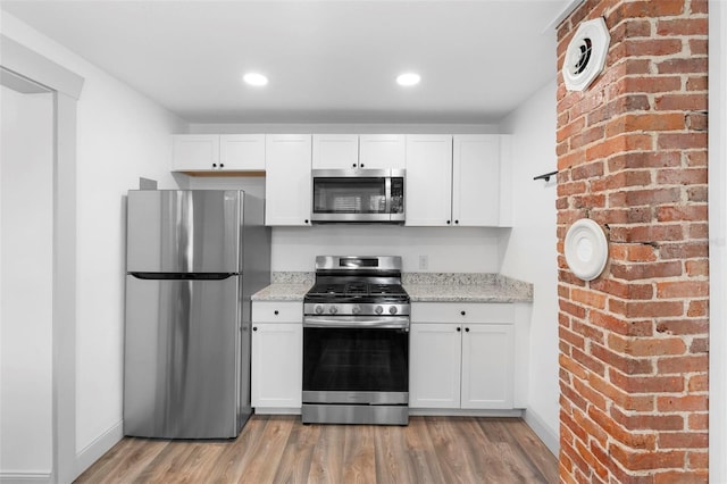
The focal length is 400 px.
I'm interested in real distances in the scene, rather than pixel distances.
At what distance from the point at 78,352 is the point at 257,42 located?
203 centimetres

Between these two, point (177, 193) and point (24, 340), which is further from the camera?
point (177, 193)

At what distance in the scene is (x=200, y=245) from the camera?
2.66 m

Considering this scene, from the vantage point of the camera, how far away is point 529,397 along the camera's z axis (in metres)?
2.95

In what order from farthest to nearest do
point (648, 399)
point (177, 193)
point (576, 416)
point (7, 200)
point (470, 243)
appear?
point (470, 243) > point (177, 193) > point (7, 200) > point (576, 416) > point (648, 399)

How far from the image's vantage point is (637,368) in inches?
55.2

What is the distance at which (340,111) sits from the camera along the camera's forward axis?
3.27m

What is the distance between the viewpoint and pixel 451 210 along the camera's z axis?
3.33 m

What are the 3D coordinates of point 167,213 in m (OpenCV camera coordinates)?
(-1.30, -0.19, 2.65)

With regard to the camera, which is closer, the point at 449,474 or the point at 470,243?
the point at 449,474

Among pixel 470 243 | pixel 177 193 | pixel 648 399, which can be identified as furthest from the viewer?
pixel 470 243

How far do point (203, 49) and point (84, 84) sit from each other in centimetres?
78

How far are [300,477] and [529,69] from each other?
2.78 metres

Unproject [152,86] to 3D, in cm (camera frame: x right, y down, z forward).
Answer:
(-146, -108, 277)

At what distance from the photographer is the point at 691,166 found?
55.5 inches

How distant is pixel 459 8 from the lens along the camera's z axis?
5.88ft

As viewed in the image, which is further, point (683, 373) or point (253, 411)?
point (253, 411)

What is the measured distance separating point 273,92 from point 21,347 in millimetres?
2134

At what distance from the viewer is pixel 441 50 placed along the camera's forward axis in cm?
219

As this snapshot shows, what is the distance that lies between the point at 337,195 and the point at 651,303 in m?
2.28

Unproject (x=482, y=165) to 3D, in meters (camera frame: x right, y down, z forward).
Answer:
(0.98, -0.64, 3.30)

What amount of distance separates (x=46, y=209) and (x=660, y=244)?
9.33 feet

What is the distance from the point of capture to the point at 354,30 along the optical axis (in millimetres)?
1971
